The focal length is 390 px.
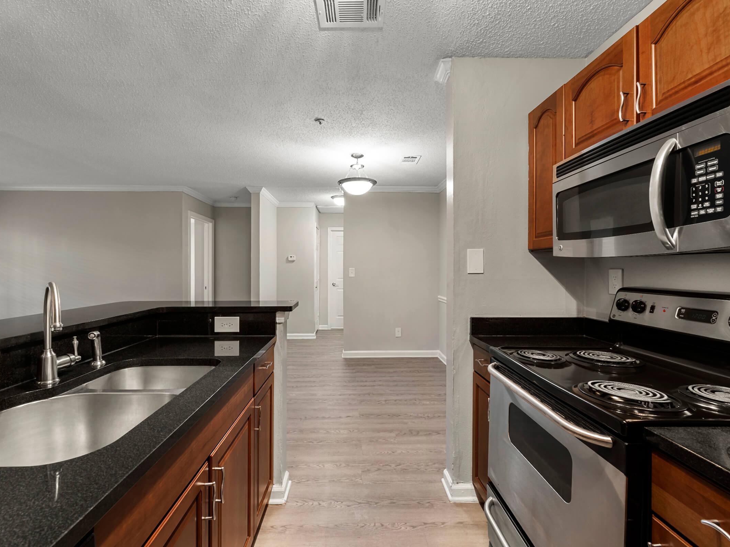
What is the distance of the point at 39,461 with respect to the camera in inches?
39.9

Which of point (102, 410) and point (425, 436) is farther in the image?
point (425, 436)

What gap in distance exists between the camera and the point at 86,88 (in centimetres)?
254

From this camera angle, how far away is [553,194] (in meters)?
1.85

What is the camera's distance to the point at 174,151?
3.91 m

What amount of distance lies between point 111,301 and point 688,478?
6.49m

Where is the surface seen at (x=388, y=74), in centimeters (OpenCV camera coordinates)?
(15, -121, 237)

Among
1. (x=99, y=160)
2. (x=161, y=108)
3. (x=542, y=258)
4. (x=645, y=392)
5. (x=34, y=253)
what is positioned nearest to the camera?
(x=645, y=392)

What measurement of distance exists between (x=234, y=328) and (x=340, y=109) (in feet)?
5.92

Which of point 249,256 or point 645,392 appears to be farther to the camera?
point 249,256

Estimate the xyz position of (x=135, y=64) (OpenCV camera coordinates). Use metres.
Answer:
(-1.34, -1.22, 2.25)

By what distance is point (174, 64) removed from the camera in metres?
2.25

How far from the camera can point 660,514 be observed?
0.89 m

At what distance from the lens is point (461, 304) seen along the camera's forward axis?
2.12 m

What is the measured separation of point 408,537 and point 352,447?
3.06 ft

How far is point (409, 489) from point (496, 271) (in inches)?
52.2

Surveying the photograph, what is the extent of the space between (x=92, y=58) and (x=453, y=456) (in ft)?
9.91

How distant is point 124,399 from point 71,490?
0.68 meters

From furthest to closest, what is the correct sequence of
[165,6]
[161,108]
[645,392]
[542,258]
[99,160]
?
[99,160]
[161,108]
[542,258]
[165,6]
[645,392]

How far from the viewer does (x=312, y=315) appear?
7.04m

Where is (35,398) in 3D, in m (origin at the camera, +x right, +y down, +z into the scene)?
(-0.93, 0.35, 1.08)

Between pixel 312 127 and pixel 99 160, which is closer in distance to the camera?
pixel 312 127

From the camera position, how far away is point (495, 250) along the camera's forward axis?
2.13 m
